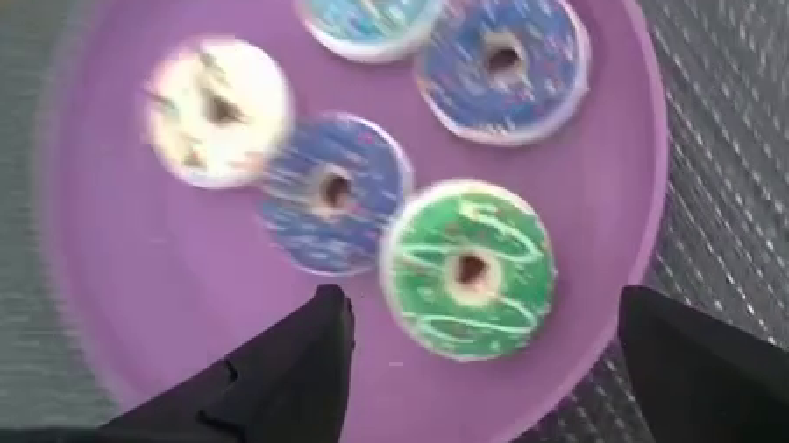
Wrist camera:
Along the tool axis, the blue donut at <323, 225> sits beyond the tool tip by 2.4 in.
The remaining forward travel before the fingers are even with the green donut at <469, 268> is 1.7 in.
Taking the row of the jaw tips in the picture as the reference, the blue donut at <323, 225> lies above it.
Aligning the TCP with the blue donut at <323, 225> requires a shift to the left.
